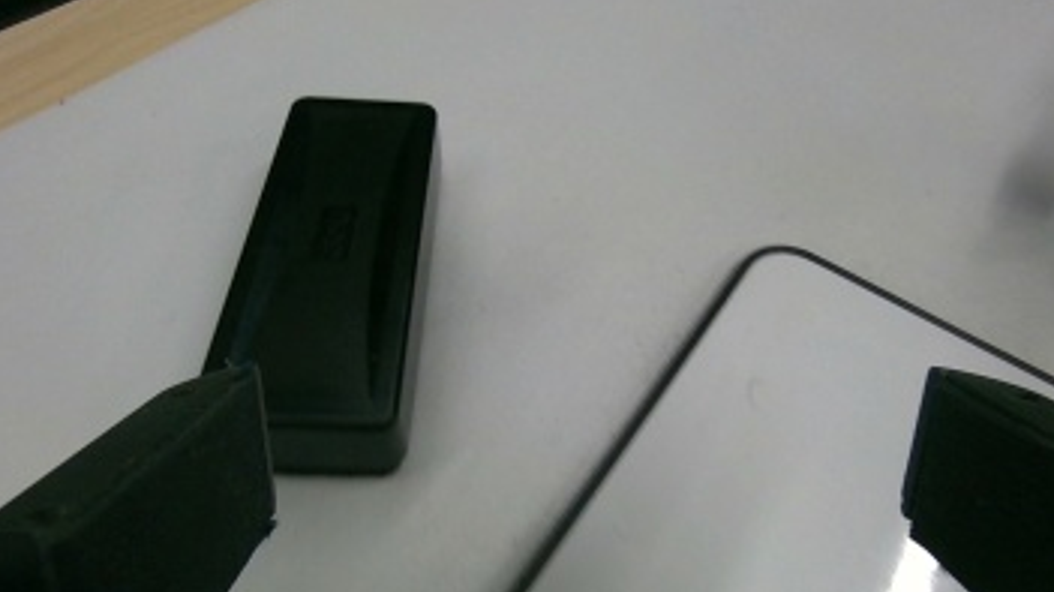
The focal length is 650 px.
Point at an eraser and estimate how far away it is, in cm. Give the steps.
Position in the image: (328, 268)
Endpoints: (235, 277), (417, 294)
Apparent size = sqrt((417 - 235)**2 + (294 - 277)**2) = 183 px
Actual size ~ 4.9 cm
Depth = focal length * actual size / apparent size = 650 * 4.9 / 183 = 17.4 cm
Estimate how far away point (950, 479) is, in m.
0.080
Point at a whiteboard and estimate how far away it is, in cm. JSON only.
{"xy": [821, 482], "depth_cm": 18.0}
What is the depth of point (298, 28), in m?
0.286
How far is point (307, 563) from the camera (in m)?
0.162
